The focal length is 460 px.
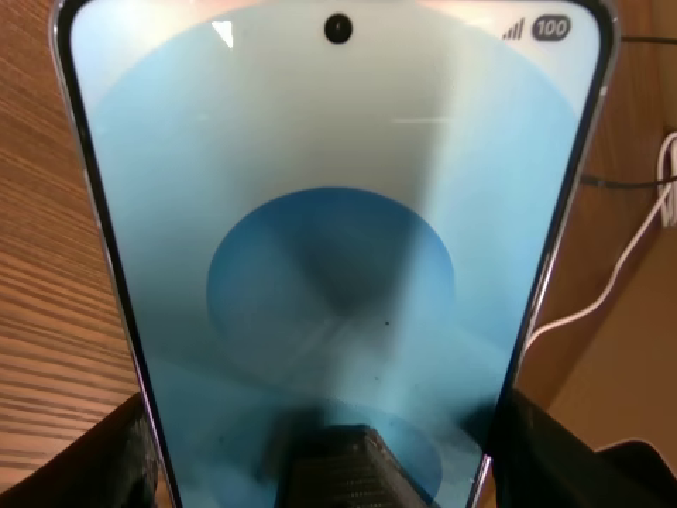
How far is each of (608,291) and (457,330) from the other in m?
0.80

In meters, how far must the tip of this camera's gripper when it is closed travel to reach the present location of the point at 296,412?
0.006

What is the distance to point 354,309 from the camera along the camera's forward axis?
3.24 inches

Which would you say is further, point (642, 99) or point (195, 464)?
point (642, 99)

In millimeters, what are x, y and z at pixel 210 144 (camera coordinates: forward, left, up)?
(69, 19, 17)

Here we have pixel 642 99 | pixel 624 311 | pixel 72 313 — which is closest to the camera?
pixel 72 313

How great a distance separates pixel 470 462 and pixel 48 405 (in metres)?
0.25

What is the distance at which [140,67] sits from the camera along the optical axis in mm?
64

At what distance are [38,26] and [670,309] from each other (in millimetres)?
914

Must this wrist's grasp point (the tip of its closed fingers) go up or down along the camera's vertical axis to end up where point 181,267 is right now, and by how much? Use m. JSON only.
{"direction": "up", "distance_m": 0.032}

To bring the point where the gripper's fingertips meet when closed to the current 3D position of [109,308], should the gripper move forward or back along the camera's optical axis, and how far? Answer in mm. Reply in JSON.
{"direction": "forward", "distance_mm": 162}

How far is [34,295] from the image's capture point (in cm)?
23.0

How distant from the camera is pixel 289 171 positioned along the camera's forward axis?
71 millimetres

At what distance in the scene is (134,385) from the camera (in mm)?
286

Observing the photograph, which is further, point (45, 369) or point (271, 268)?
point (45, 369)

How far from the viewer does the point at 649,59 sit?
55.5 centimetres

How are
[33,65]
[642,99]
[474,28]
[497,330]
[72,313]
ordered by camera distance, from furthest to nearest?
1. [642,99]
2. [72,313]
3. [33,65]
4. [497,330]
5. [474,28]

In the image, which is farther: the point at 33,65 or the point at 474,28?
the point at 33,65

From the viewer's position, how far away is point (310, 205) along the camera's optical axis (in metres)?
0.07

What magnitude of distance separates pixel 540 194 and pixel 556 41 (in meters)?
0.02

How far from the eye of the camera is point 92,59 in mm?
63

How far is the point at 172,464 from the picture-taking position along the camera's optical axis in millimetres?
94

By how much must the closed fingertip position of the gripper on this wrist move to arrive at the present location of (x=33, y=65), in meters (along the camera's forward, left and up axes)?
(0.100, 0.130, 0.117)

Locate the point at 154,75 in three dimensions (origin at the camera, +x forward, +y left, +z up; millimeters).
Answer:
(64, 26, 25)

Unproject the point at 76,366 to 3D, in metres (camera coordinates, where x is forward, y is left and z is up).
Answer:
(0.257, 0.151, -0.065)

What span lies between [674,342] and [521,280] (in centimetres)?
85.0

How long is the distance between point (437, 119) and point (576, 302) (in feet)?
2.40
